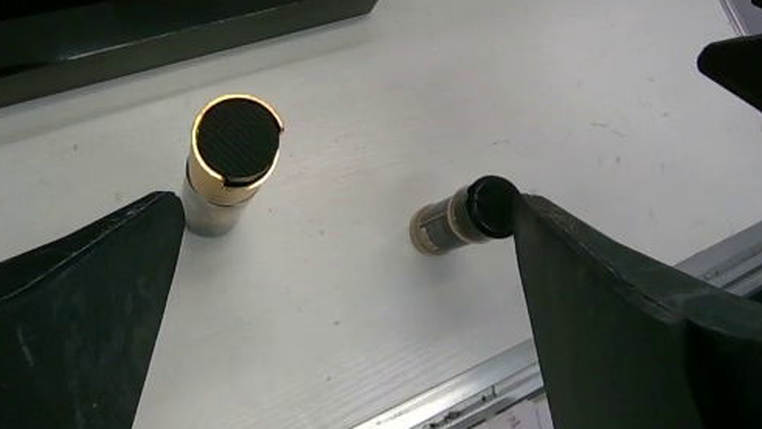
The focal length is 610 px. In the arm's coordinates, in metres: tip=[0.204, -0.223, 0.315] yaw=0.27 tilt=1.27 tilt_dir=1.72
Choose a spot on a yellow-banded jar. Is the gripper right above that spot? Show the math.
Yellow-banded jar: at (227, 165)
Spot straight below the gripper: (206, 308)
Gap right in the picture ≈ -0.014 m, ignoring height (the point only appears right of the landing spot because of the viewpoint)
Gap up in the picture ≈ 0.047 m
Picture right, in the arm's axes = (cos(yaw), sin(yaw)) = (cos(0.27), sin(0.27)) = (0.964, 0.267)
Picture up, in the arm's axes = (-sin(yaw), cos(yaw)) = (-0.267, 0.964)
Move = gap right × picture right + gap up × picture up = -0.014 × (0.964, 0.267) + 0.047 × (-0.267, 0.964) = (-0.026, 0.042) m
Goal = tip + move = (0.204, -0.223) + (-0.026, 0.042) = (0.178, -0.181) m
Distance to move = √((-0.026)² + 0.042²) = 0.049 m
Lined up (within 0.02 m)? 0.049 ≥ 0.02, so no
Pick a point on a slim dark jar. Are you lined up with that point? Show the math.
Slim dark jar: at (460, 218)
Spot straight below the gripper: (206, 308)
Gap right in the picture ≈ 0.145 m
Gap up in the picture ≈ 0.053 m
Picture right, in the arm's axes = (cos(yaw), sin(yaw)) = (cos(0.27), sin(0.27)) = (0.964, 0.267)
Picture up, in the arm's axes = (-sin(yaw), cos(yaw)) = (-0.267, 0.964)
Move = gap right × picture right + gap up × picture up = 0.145 × (0.964, 0.267) + 0.053 × (-0.267, 0.964) = (0.126, 0.090) m
Goal = tip + move = (0.204, -0.223) + (0.126, 0.090) = (0.330, -0.133) m
Distance to move = √(0.126² + 0.090²) = 0.155 m
Lined up (within 0.02 m)? 0.155 ≥ 0.02, so no
